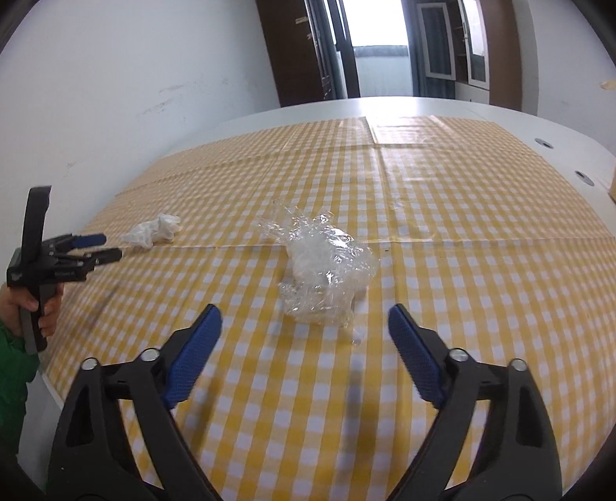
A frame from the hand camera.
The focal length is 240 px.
Which one is closer up, the point at 415,399 or the point at 109,328? point at 415,399
Looking at this photo, what's the depth of the point at 335,263 in cm? Leave out the unit. 16.8
Tell me the distance from the viewpoint to the point at 355,153. (Unit: cm) Leave out the unit. 39.5
Can you tell how far the point at 474,179 is from the camera in cm? Leave out the unit. 27.8
